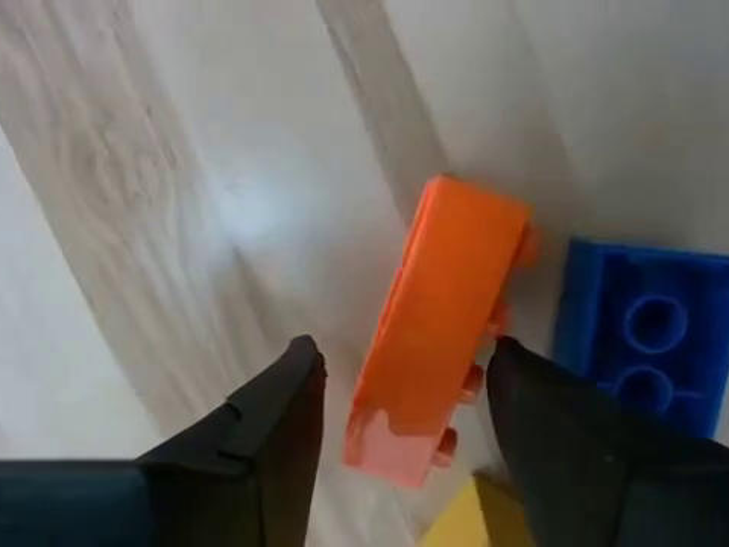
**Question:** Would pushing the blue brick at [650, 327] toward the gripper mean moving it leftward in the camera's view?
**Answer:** yes

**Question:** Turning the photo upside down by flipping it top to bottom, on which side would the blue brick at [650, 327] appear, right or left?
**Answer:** right

